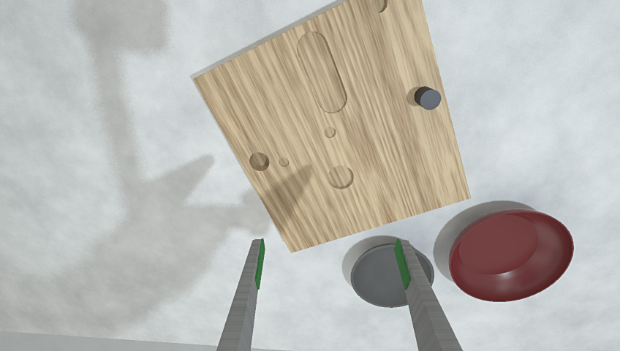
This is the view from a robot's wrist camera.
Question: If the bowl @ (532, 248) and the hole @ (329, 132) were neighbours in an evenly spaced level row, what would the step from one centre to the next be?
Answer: 225 millimeters

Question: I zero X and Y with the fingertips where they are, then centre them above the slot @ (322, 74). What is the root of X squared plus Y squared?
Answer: 67 millimeters

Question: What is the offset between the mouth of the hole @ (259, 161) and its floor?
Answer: 13 millimeters

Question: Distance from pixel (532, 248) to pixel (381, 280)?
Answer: 164 millimeters

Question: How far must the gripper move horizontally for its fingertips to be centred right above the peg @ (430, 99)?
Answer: 87 millimeters

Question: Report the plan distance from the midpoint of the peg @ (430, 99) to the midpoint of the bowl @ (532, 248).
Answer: 195 millimeters

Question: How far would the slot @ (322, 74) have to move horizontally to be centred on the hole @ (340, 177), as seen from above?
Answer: 92 millimeters

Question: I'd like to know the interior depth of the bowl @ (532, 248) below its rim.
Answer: 22 millimeters

